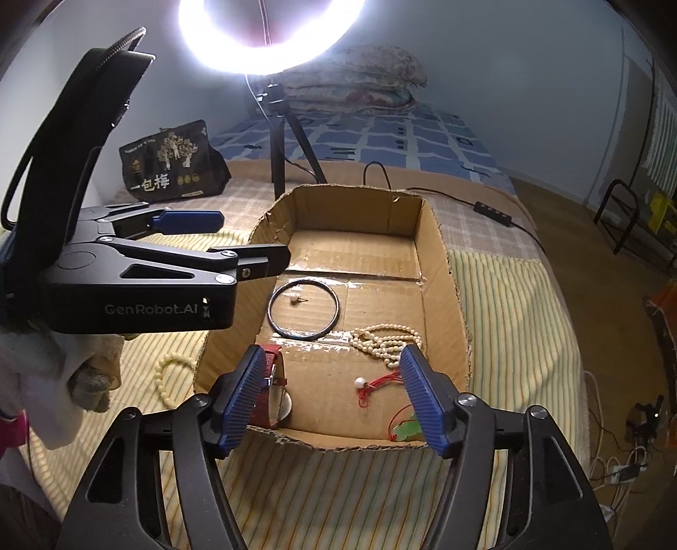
Tell me whether pixel [435, 410] is closer to the camera than pixel [147, 122].
=> Yes
Camera-to-pixel [204, 358] range, in inches? Leave out the unit.
=> 6.1
From the camera, how far is pixel [317, 138], in inches? Leave out the unit.
=> 26.9
Depth to pixel [172, 474], please. Report lengths in inches. Leave out the unit.
=> 5.6
